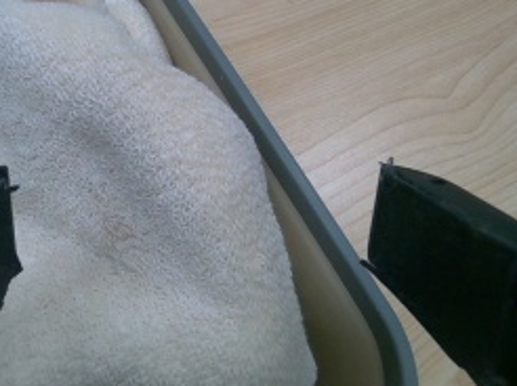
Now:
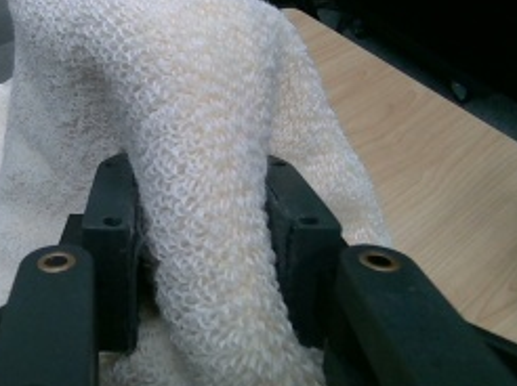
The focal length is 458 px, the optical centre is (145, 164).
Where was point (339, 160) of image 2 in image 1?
moved
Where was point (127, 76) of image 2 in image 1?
moved
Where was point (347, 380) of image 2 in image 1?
on the gripper
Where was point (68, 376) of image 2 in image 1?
on the gripper
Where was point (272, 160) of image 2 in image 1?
moved
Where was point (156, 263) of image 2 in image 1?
moved
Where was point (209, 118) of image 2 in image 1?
moved
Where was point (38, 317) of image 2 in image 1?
on the gripper
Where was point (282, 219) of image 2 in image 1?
on the gripper
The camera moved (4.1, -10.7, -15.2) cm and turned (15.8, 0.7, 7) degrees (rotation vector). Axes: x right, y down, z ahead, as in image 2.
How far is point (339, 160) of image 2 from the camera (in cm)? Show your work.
In image 1: it moved, so can't triangulate
Depth ≈ 11.7 cm
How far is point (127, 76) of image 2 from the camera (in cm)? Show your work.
In image 1: it moved, so can't triangulate
Depth ≈ 9.0 cm
